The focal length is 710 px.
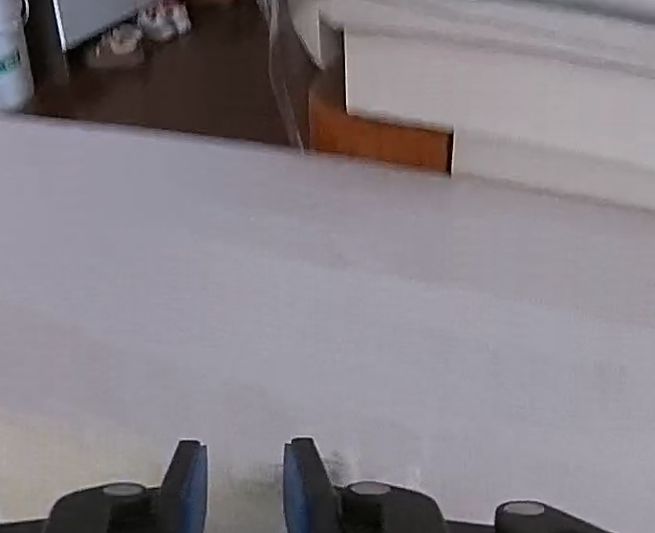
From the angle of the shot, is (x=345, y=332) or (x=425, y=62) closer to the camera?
(x=345, y=332)

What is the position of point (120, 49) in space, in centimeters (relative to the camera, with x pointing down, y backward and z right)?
(-73.4, -223.6, -67.6)

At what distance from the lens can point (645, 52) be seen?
0.243 m

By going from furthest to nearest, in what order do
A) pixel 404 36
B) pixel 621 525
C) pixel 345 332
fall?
pixel 404 36
pixel 345 332
pixel 621 525

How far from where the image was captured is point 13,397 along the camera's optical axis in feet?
0.703

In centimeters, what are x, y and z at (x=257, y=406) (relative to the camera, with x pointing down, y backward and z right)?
(4.3, -21.4, -2.1)

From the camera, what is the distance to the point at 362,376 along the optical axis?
224mm

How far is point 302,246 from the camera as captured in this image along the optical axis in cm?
28.4

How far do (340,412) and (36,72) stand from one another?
226.3 centimetres

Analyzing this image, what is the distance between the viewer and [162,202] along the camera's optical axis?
31.5 centimetres

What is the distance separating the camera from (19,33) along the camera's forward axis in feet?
6.444

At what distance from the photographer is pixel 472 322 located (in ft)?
0.802

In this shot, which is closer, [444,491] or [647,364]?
[444,491]

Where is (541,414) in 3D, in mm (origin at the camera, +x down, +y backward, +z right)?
(44, -208, 66)

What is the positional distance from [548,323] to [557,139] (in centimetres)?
8.8

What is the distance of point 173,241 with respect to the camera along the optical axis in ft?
0.949

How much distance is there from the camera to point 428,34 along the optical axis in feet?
0.905

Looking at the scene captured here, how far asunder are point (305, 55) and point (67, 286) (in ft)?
0.541

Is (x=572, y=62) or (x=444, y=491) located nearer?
(x=444, y=491)

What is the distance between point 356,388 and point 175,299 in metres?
0.080

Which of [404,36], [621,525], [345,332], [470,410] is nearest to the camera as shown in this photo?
[621,525]

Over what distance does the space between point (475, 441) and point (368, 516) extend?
0.359ft

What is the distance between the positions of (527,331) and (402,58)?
0.126 m
